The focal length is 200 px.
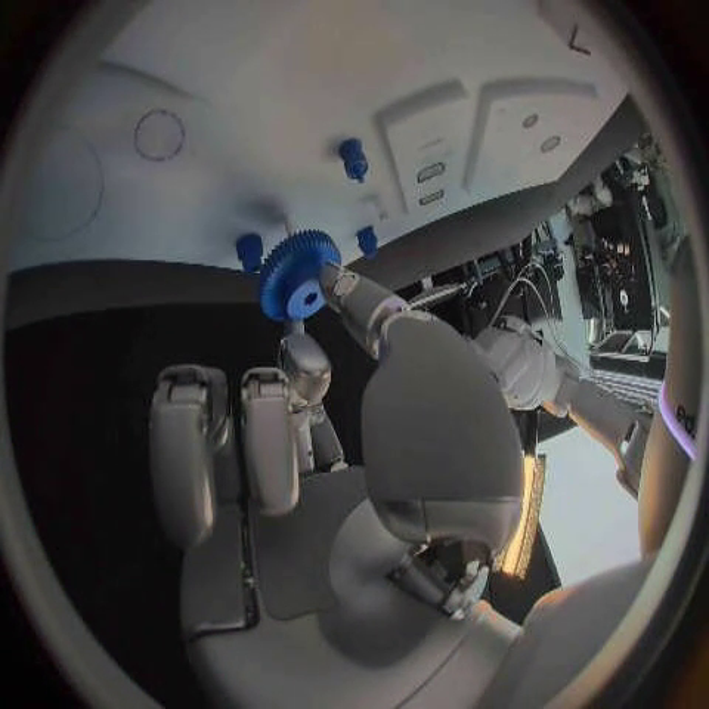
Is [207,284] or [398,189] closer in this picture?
[398,189]

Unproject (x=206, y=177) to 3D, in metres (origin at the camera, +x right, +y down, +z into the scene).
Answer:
(-0.077, -0.075, 0.074)

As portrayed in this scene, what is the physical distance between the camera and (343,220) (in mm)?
172

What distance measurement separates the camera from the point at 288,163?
3.63 inches

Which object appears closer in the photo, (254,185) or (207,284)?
(254,185)

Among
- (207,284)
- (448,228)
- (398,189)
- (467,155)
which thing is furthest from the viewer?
(448,228)

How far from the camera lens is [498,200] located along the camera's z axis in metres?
0.186

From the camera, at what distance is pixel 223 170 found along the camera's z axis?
0.249 feet

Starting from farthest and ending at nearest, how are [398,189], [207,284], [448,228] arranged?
1. [448,228]
2. [207,284]
3. [398,189]

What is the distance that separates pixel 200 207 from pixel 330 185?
0.088 meters

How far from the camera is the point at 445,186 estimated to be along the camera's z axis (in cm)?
14.2

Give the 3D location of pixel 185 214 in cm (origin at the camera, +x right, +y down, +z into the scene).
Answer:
(-10.1, -6.9, 8.6)

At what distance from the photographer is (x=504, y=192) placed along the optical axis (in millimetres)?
165

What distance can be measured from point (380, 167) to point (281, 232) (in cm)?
9.1

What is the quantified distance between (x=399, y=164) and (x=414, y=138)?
0.021 metres

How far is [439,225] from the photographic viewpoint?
238mm

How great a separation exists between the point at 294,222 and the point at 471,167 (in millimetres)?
157

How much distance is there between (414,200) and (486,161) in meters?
0.072

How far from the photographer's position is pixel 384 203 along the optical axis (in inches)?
6.37

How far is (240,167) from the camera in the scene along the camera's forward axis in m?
0.080

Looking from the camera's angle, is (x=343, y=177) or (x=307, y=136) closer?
(x=307, y=136)

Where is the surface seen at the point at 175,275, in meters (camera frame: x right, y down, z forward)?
(-0.167, -0.060, 0.141)

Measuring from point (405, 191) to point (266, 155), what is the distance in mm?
110
